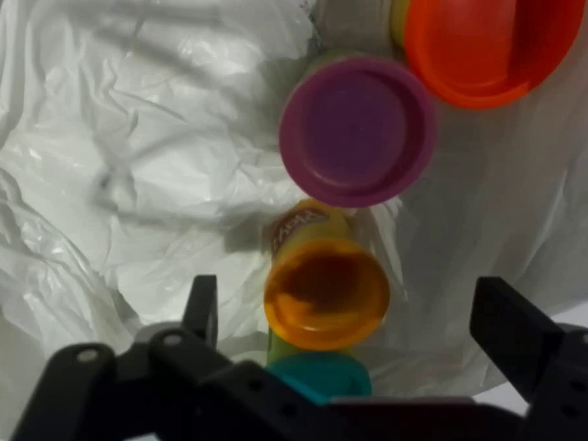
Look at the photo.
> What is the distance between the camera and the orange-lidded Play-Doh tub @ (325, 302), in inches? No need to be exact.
8in
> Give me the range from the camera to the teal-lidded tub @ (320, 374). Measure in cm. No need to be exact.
20cm
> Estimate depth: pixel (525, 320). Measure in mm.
134mm
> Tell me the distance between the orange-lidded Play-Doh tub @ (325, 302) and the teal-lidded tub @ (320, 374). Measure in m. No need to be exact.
0.03m
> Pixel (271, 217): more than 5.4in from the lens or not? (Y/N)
Y
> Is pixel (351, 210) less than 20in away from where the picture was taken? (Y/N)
Y
